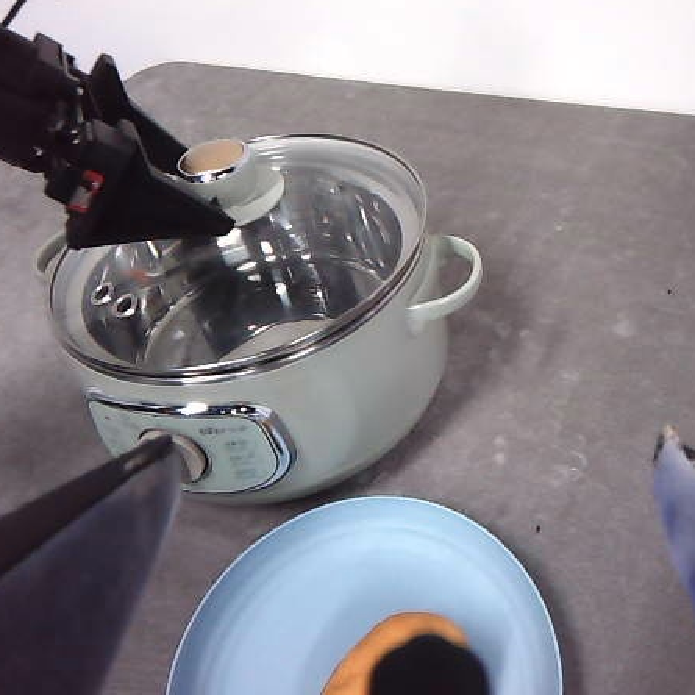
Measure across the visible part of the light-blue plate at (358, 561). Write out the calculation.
Real span ≈ 18.4 cm
Edge pixels: (206, 595), (539, 595)
Span in pixels = 539 - 206 = 333 px
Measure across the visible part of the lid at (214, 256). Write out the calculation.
Real span ≈ 21.8 cm
Edge pixels: (55, 271), (420, 238)
Span in pixels = √((420 - 55)² + (271 - 238)²) = 366 px
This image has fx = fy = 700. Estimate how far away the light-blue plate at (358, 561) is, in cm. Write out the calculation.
Depth = focal length × real span / span in pixels = 700 × 18.4 / 333 = 38.7 cm
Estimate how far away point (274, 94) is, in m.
0.91
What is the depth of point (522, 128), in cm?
76.9
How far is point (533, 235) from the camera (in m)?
0.63
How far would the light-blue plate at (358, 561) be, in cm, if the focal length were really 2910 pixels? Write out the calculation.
Depth = focal length × real span / span in pixels = 2910 × 18.4 / 333 = 160.8 cm
